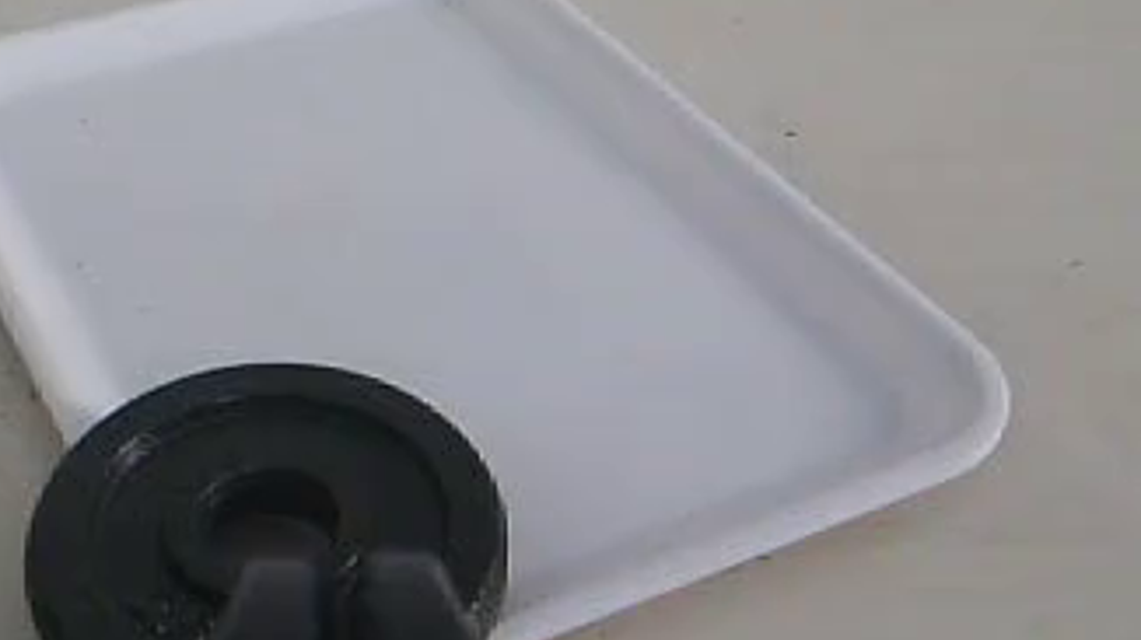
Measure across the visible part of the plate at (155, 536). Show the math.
Physical size ≈ 9.3 cm
Opposite edges: (29, 597), (477, 458)
Size in the image = √((477 - 29)² + (597 - 458)²) = 469 px
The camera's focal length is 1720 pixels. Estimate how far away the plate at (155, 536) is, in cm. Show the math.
Distance from the camera = focal length · physical size / size in the image = 1720 · 9.3 / 469 = 34.1 cm
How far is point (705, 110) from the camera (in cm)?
50.3
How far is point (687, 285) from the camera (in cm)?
43.5
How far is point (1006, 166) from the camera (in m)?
0.480
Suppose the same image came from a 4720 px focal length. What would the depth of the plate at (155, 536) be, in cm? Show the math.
Distance from the camera = focal length · physical size / size in the image = 4720 · 9.3 / 469 = 93.6 cm
